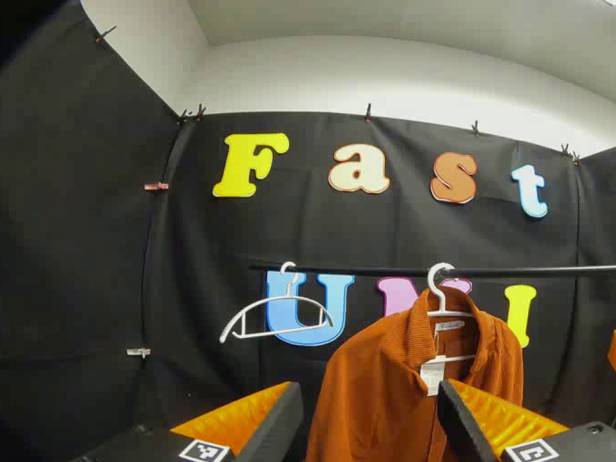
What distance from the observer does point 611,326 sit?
25.07 inches

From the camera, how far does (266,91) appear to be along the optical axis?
168.9cm

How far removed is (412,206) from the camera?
1.058m

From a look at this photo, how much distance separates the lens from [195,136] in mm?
1212

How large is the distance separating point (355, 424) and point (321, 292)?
0.628 m

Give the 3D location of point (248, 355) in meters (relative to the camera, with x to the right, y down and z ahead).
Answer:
(-0.241, 0.510, 0.971)

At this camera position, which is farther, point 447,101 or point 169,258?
point 447,101

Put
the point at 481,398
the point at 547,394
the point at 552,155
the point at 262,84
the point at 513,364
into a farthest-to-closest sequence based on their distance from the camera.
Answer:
1. the point at 262,84
2. the point at 552,155
3. the point at 547,394
4. the point at 513,364
5. the point at 481,398

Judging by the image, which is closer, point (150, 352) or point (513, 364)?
point (513, 364)

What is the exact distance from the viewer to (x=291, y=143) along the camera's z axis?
3.854ft

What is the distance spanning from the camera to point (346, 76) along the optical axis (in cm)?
165.2

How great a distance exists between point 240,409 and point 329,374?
36.1 centimetres

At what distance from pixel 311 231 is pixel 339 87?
3.902ft

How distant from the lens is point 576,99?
4.555 feet

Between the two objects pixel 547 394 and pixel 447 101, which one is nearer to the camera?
pixel 547 394

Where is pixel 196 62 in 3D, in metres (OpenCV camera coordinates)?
(-1.027, -1.577, 1.908)

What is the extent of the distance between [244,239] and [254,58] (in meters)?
1.692

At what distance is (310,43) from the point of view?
179.3cm

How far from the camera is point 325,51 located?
5.748 feet

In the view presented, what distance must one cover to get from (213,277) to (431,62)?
80.42 inches

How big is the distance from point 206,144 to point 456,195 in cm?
109.8

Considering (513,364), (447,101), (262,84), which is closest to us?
(513,364)

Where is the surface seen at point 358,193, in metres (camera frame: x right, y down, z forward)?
(0.190, -0.166, 1.096)
